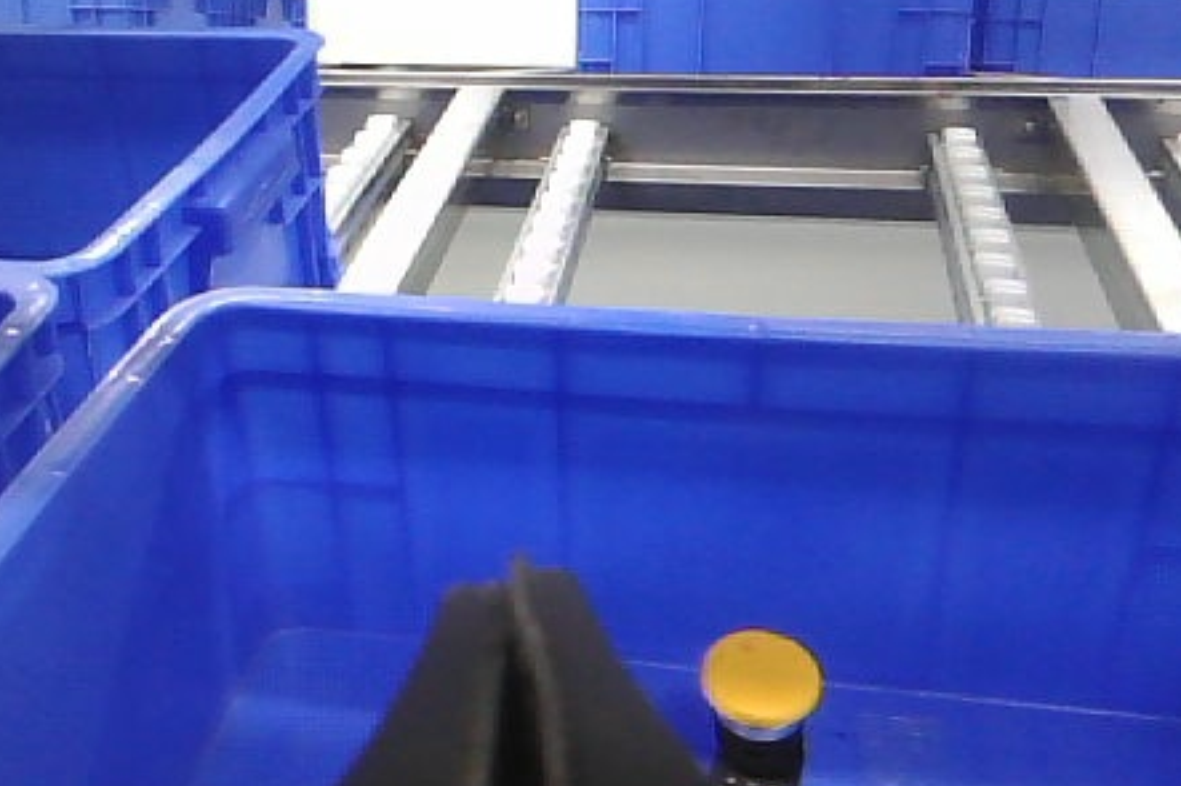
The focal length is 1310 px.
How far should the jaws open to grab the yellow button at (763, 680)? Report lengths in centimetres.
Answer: Something like 3.8 centimetres.
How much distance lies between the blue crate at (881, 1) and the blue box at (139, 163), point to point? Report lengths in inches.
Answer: It comes to 35.9 inches.
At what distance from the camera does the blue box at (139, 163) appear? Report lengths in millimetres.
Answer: That's 840 millimetres.
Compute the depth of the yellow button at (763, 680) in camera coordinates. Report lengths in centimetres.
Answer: 42.6 centimetres or so.
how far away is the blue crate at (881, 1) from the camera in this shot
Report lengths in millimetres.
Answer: Roughly 1429 millimetres.
